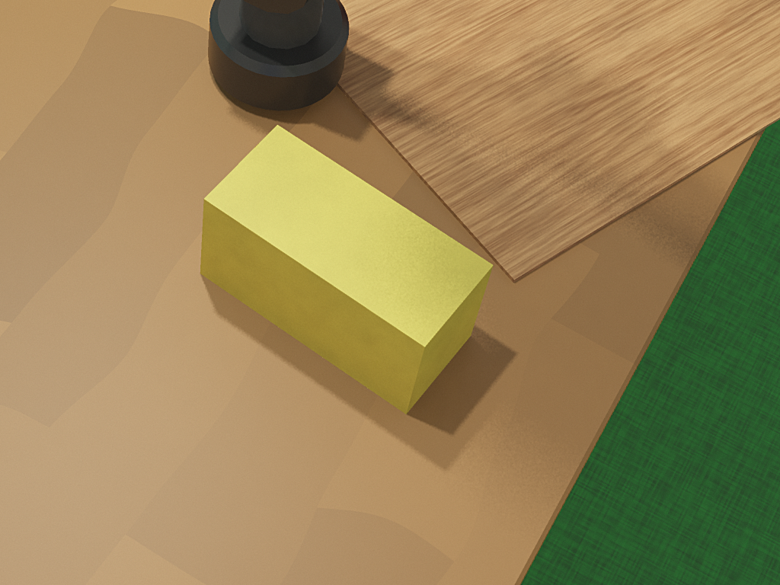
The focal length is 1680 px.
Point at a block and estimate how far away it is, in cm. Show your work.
Pixel: (341, 267)
Opposite edges: (220, 183), (460, 347)
Size in the image = √((460 − 220)² + (347 − 183)²) = 291 px
Actual size ≈ 13.7 cm
Depth = focal length × actual size / size in the image = 1680 × 13.7 / 291 = 79.1 cm
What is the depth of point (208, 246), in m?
0.792
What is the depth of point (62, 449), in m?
0.757
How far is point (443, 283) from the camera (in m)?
0.754
